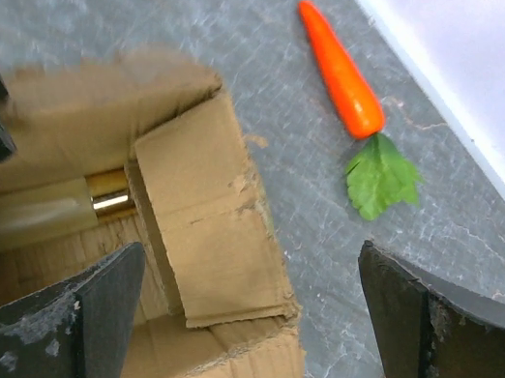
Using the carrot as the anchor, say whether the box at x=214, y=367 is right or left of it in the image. left
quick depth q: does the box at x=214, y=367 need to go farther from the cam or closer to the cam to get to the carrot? farther
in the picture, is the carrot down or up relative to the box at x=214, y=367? up
